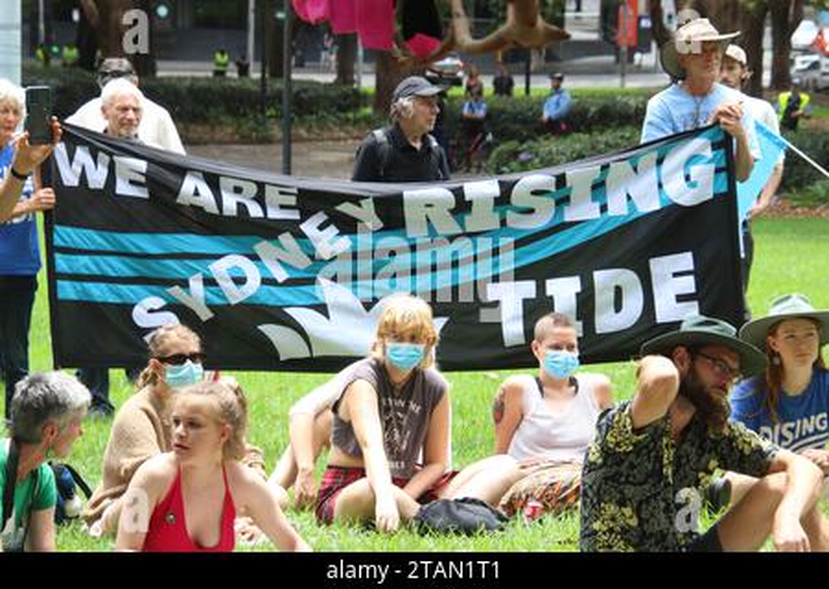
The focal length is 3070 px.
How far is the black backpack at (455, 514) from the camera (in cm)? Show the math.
Opposite edges: (416, 515), (507, 519)
True size: about 35.9 cm
Size in the image = sqrt((507 - 416)^2 + (519 - 515)^2) = 91 px
Depth = focal length * true size / size in the image = 3070 * 35.9 / 91 = 1211.1 cm
